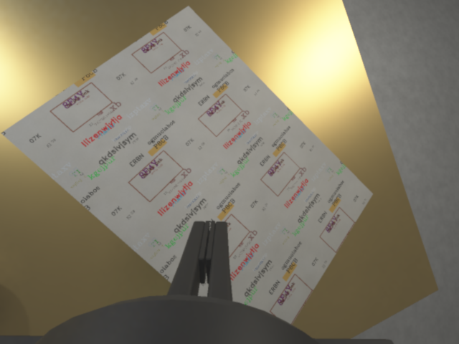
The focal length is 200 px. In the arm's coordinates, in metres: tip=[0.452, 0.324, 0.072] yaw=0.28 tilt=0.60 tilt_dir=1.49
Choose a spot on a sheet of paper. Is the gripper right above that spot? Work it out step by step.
Sheet of paper: pixel (199, 161)
Spot straight below the gripper: (198, 220)
Error right in the picture ~ -0.003 m
Error up in the picture ~ 0.056 m
Picture right, in the arm's axes = (cos(yaw), sin(yaw)) = (cos(0.28), sin(0.28)) = (0.961, 0.276)
Picture up, in the arm's axes = (-sin(yaw), cos(yaw)) = (-0.276, 0.961)
Move = error right * picture right + error up * picture up = -0.003 * (0.961, 0.276) + 0.056 * (-0.276, 0.961) = (-0.018, 0.053) m
Target = tip + move = (0.452, 0.324) + (-0.018, 0.053) = (0.434, 0.377) m
Distance to move = sqrt((-0.018)**2 + 0.053**2) = 0.056 m
Lined up (within 0.02 m)? 0.056 >= 0.02, so no
